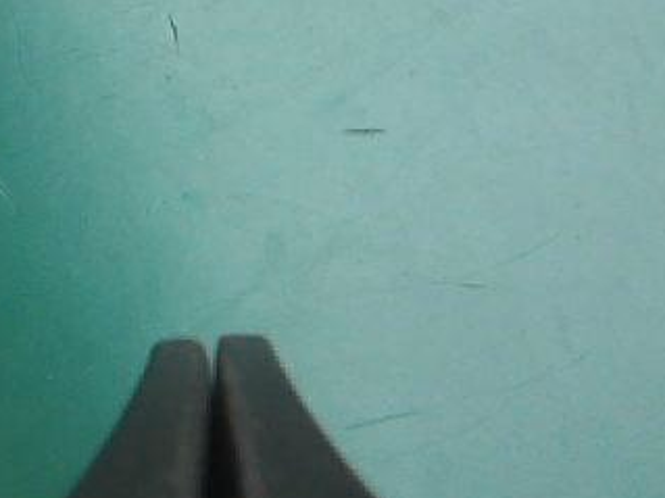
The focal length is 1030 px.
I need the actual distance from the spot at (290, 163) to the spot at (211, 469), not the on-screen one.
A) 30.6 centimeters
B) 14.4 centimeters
B) 14.4 centimeters

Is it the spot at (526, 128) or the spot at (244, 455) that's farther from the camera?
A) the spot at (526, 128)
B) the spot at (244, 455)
A) the spot at (526, 128)

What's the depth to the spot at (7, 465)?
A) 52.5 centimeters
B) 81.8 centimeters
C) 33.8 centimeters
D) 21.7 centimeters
D) 21.7 centimeters

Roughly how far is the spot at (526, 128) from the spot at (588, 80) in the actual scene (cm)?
1.9 centimeters

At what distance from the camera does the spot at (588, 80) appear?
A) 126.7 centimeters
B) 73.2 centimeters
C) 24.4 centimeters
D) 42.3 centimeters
C) 24.4 centimeters

